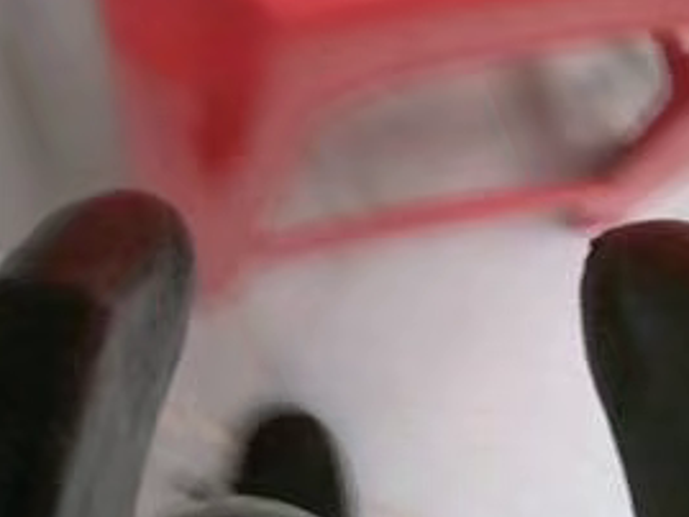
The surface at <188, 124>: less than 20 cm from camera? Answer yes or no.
no
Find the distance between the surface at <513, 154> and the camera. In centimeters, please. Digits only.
67.8
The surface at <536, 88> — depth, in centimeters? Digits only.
68.4
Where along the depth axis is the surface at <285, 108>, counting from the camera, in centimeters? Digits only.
30.5
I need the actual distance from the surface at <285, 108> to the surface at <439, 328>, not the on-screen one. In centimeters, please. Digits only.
37.6
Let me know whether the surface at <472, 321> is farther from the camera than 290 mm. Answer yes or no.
yes
